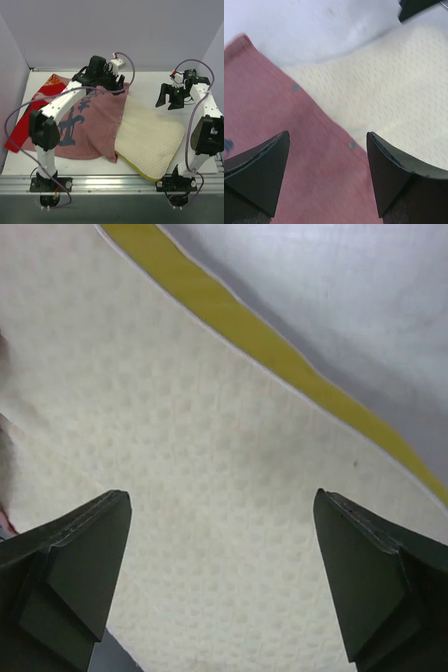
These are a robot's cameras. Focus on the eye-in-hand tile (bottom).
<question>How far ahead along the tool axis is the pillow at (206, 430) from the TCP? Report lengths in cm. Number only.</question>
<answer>7.1</answer>
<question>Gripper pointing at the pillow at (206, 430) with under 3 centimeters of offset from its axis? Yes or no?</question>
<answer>no</answer>
